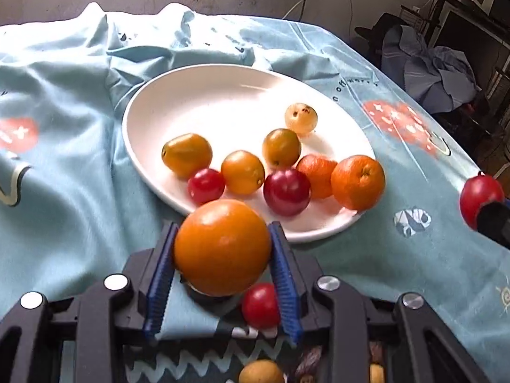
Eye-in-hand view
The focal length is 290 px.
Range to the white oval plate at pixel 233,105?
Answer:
The white oval plate at pixel 233,105 sits about 34.5 centimeters away.
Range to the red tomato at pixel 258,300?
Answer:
The red tomato at pixel 258,300 sits about 16.2 centimeters away.
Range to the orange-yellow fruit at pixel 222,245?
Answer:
The orange-yellow fruit at pixel 222,245 sits about 9.8 centimeters away.
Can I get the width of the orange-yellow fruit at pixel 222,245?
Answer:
Around 3.7 centimeters, I'd say.
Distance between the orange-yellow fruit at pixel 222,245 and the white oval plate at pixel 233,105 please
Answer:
approx 26.3 centimeters
